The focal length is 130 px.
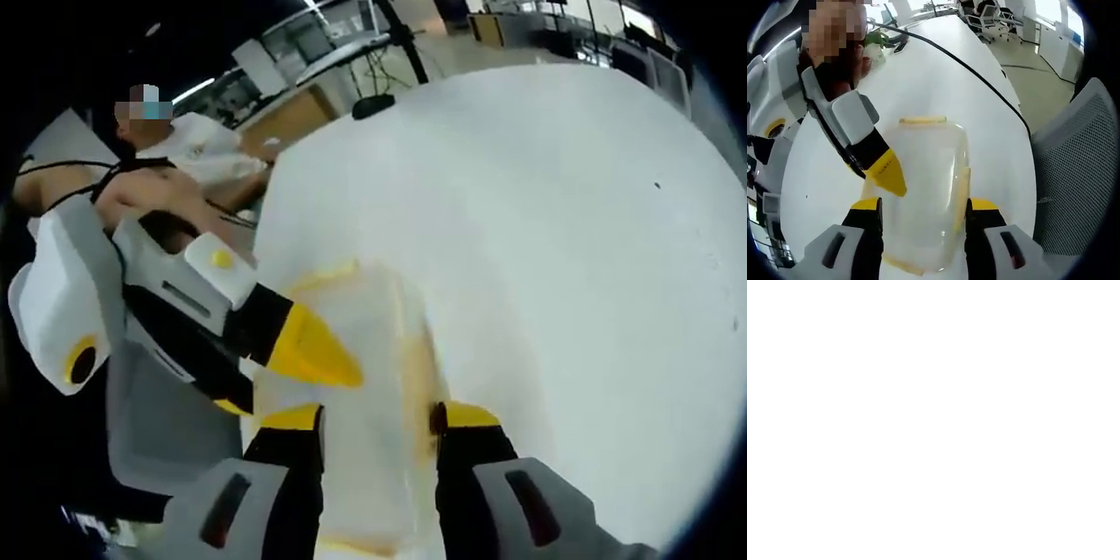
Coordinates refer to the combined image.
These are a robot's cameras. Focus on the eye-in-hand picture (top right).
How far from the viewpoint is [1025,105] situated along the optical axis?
3.613 feet

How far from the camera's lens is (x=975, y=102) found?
24.7 centimetres

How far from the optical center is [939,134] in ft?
0.756

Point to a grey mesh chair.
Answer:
(1077,174)

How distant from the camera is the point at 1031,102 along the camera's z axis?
1095 millimetres

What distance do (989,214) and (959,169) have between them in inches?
4.64

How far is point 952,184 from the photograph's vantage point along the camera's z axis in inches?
7.24

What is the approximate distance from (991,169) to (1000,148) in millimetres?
39

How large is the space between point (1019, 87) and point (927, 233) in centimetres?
170.7

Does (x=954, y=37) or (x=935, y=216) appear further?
(x=954, y=37)

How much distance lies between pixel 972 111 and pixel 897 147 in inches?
6.36

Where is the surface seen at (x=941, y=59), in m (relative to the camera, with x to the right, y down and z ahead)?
(0.029, -0.267, 0.364)

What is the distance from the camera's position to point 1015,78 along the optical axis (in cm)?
129.2

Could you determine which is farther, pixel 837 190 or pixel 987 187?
pixel 837 190

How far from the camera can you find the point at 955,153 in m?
0.206

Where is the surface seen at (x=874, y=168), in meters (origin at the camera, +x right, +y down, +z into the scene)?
(-0.045, 0.022, 0.088)

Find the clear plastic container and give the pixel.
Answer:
(921, 168)

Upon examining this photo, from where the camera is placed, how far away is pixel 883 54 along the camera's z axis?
46.5 cm

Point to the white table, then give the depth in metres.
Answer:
(939,84), 0.299 metres

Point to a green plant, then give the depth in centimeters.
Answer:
(875, 42), 38.4 centimeters

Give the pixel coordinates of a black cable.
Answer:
[969, 69]
